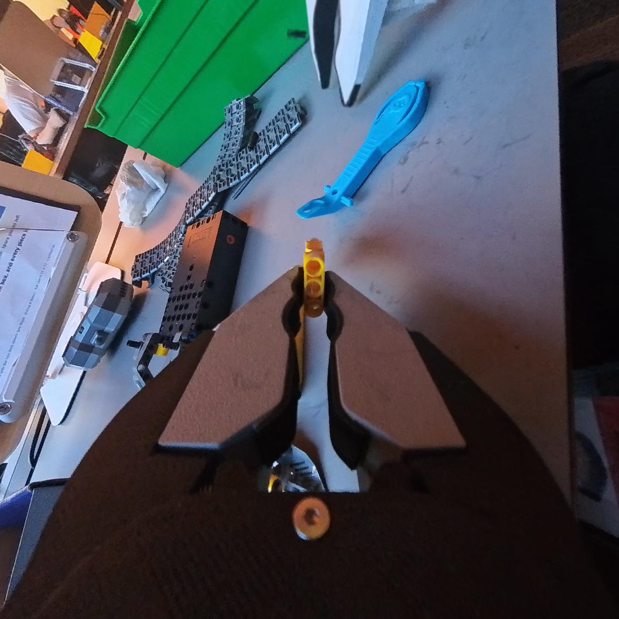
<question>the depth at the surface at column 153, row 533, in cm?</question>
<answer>About 4.9 centimeters.</answer>
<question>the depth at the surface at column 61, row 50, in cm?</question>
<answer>About 155.8 centimeters.</answer>
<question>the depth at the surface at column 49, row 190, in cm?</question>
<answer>About 37.9 centimeters.</answer>
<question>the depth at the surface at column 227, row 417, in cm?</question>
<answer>About 7.1 centimeters.</answer>
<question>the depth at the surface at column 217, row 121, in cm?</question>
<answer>About 35.3 centimeters.</answer>
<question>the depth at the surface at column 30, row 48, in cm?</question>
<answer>About 143.6 centimeters.</answer>
